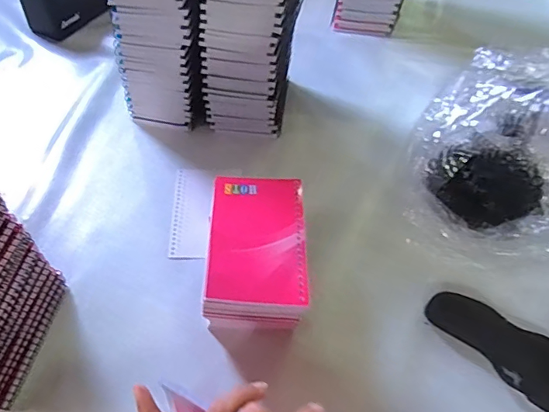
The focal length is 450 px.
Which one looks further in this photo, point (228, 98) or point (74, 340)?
point (228, 98)

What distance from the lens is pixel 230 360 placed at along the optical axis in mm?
410

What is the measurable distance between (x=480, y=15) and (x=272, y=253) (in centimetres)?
67.3

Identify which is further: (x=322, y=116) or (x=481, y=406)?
(x=322, y=116)

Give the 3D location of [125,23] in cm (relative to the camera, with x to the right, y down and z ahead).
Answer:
(-16.9, -20.4, 48.6)

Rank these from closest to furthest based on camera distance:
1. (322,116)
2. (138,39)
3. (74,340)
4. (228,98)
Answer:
(74,340) → (138,39) → (228,98) → (322,116)

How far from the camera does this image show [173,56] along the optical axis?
1.679 ft

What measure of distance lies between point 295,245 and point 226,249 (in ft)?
0.193

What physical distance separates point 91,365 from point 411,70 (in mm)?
557

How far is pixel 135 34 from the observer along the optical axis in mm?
495

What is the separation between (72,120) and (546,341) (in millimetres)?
575

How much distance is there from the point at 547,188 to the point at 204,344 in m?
0.373

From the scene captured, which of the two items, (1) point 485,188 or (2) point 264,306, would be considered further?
(1) point 485,188

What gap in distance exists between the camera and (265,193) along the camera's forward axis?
425 mm

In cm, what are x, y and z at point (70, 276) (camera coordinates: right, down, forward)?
(-21.2, 7.3, 44.0)

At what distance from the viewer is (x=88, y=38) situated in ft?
2.358

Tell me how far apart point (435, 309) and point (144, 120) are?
16.12 inches

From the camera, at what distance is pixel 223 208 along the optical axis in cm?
41.1

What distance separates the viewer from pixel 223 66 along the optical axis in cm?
52.7

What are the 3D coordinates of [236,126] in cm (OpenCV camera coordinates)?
(-5.3, -10.2, 58.3)

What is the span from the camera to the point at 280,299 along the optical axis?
35.9 centimetres

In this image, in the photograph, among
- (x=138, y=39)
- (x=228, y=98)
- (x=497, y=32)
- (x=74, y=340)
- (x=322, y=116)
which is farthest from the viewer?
(x=497, y=32)

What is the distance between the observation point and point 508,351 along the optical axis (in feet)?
1.378
